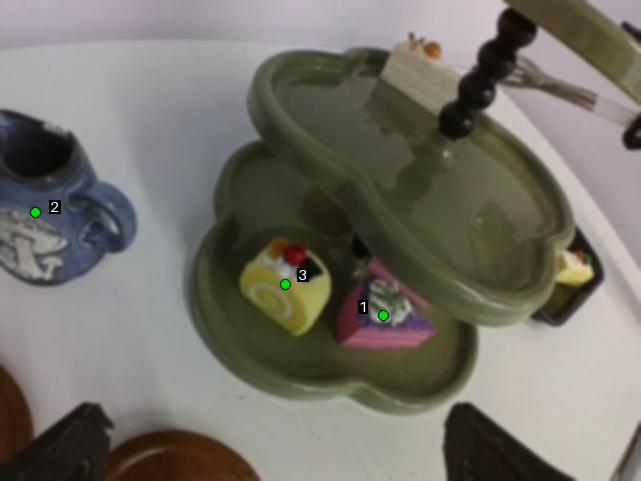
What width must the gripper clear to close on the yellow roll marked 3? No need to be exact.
About 6 centimetres.

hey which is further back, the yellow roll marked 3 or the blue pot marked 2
The yellow roll.

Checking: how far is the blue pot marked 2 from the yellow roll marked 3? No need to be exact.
About 16 centimetres.

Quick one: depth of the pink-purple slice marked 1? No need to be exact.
About 28 centimetres.

